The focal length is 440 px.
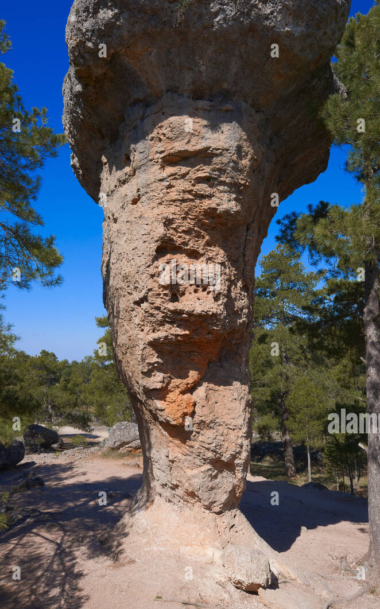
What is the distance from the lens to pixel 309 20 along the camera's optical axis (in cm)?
663

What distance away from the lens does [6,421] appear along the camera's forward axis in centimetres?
637

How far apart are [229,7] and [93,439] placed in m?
21.9

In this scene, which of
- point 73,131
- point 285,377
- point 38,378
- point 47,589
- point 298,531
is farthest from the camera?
point 38,378

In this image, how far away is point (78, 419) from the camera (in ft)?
86.4

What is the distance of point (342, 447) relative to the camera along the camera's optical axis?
562 inches

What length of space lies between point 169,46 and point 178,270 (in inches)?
136

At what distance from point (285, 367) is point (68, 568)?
12.7 m

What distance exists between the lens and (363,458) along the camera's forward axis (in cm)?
1581

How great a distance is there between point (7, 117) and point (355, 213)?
5965mm

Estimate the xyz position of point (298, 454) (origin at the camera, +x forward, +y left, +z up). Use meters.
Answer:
(26.14, -6.48, -8.92)

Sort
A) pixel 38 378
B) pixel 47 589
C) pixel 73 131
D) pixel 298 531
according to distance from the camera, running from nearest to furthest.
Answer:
pixel 47 589 → pixel 73 131 → pixel 298 531 → pixel 38 378

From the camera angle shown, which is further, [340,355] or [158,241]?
[340,355]

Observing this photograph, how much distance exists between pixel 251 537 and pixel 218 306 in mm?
3993

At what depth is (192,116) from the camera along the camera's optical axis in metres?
6.92

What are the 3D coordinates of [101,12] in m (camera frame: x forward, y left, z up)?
(6.44, 1.30, 4.32)

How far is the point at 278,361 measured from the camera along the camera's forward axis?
1885cm

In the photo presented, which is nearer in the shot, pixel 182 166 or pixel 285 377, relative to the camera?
pixel 182 166

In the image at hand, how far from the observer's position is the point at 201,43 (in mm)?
6680

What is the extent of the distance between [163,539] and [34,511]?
13.4ft

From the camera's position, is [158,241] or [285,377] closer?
[158,241]

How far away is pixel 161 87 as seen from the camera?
7.04m

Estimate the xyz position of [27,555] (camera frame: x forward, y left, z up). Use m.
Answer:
(7.60, 2.81, -4.35)
